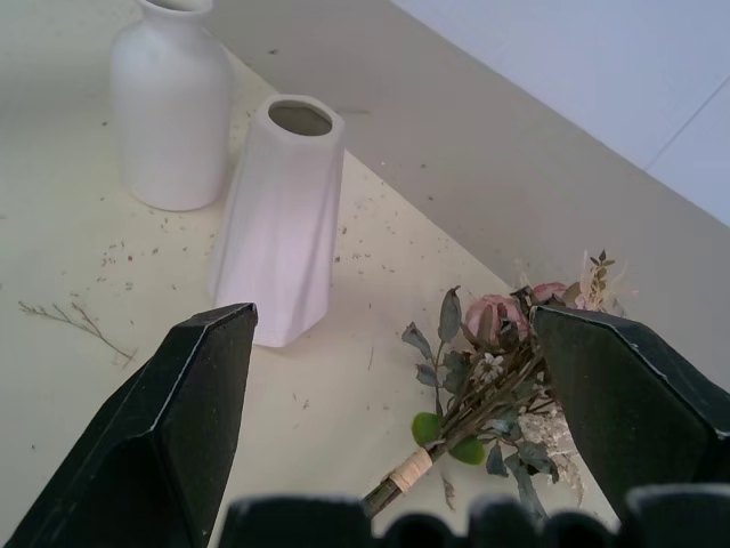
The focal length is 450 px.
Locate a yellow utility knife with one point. Can't see any yellow utility knife.
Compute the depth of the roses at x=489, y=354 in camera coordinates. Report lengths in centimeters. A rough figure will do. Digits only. 30
